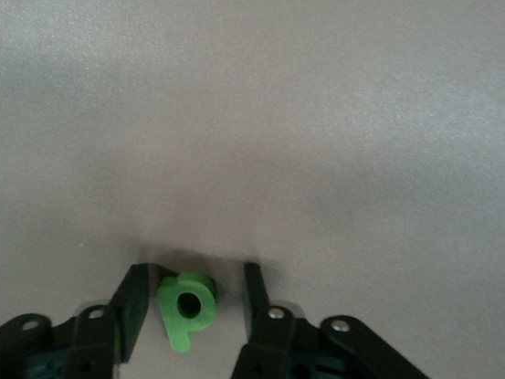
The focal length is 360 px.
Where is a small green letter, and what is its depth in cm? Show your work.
Pixel: (187, 294)
Endpoints: (163, 317), (215, 304)
Apparent size = √((215 − 163)² + (317 − 304)²) = 54 px
Real size ≈ 2.3 cm
Depth = focal length × real size ÷ apparent size = 360 × 2.3 ÷ 54 = 15.3 cm
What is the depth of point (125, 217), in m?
0.15
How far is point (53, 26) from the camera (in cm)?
14.3
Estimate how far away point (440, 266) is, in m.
0.15
